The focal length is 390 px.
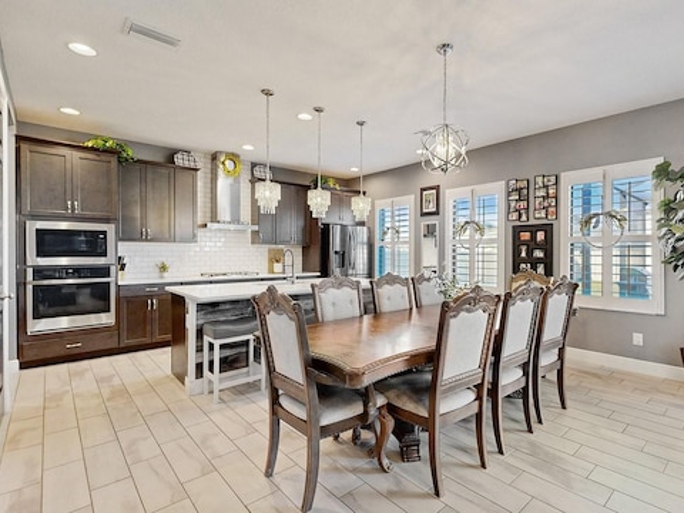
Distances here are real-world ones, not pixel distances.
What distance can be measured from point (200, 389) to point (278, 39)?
9.57 feet

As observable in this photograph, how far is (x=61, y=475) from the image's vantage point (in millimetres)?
2388

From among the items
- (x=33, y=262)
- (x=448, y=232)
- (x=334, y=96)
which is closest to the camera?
(x=334, y=96)

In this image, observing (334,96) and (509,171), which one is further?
(509,171)

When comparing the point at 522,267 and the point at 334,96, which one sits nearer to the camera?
the point at 334,96

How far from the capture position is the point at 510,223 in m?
4.79

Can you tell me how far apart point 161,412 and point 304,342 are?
6.42 ft

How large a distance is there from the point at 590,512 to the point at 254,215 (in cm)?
561

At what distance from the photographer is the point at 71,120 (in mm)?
4728

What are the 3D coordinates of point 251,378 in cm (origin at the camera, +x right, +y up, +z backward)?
(-79, -110, -363)

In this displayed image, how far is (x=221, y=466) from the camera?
239 centimetres

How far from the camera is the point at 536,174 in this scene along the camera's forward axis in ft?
14.8

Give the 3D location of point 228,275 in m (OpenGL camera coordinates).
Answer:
(-1.60, -0.28, -5.84)

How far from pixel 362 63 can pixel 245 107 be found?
1538 millimetres

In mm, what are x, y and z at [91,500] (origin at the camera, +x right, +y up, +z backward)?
(-1251, -1239, -2137)

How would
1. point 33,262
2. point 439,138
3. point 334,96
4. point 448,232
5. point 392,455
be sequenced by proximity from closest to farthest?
point 392,455 → point 439,138 → point 334,96 → point 33,262 → point 448,232

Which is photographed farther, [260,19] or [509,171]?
[509,171]

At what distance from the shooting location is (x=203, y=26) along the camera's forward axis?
8.72 feet

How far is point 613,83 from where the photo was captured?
311 centimetres

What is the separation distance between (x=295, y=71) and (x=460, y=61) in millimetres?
1318

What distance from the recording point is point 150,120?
15.1 ft

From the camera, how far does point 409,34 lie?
257 cm

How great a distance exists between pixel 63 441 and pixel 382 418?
7.13ft
